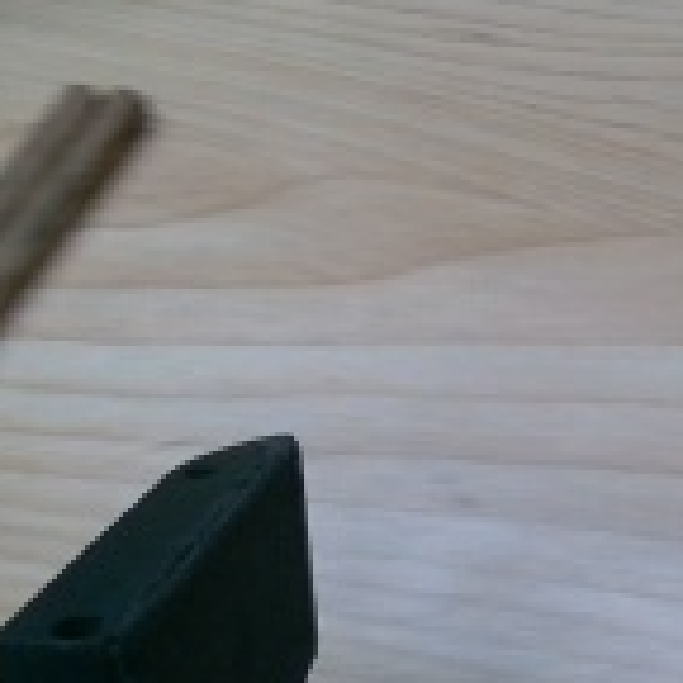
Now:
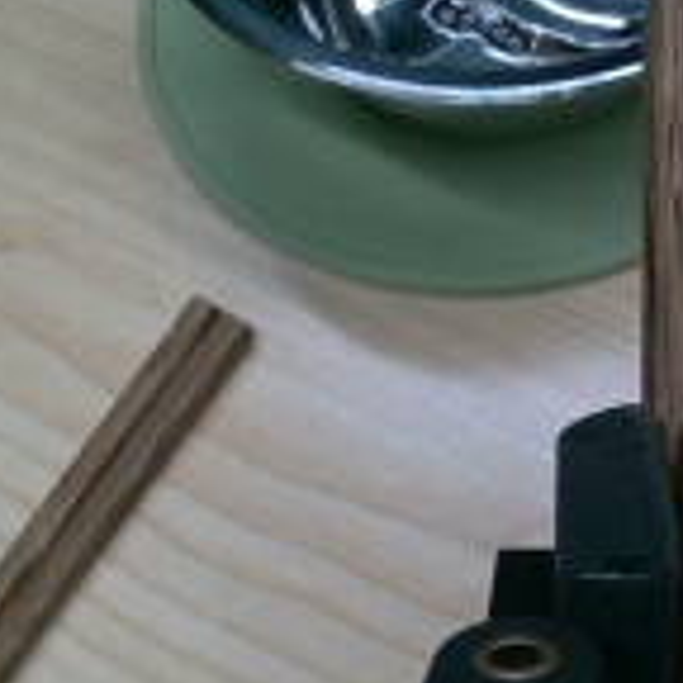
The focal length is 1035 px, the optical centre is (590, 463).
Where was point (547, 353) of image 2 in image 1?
[30, 8]
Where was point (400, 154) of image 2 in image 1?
out of view
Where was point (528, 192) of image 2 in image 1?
out of view
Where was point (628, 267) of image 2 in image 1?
out of view
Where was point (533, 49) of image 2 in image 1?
out of view
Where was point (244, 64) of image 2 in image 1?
out of view
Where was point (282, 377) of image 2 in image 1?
out of view
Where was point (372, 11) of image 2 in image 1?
out of view
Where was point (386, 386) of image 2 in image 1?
out of view
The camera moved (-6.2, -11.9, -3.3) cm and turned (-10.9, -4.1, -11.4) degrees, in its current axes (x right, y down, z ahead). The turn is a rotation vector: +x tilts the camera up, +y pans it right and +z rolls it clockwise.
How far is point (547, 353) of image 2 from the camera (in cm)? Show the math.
Same point in image 1: (30, 8)
Lens distortion: small
Without the rotation = (30, 8) rotated by (10.9, 4.1, 11.4) degrees = (190, -338)
Disparity in y = -338 - 353 = -691 px
Pixels from centre = -338 - 463 = -801 px
Depth = (focal length * move down - pixels from centre * move ahead) / disparity = (1035 * (-11.9) - (-801) * (-3.3)) / (-691) = (-12316.5 - 2643.3) / (-691) = -14959.8 / (-691) = 21.6 cm
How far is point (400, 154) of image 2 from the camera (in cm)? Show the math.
Same point in image 1: out of view, so can't triangulate
Estimated depth ≈ 22.5 cm
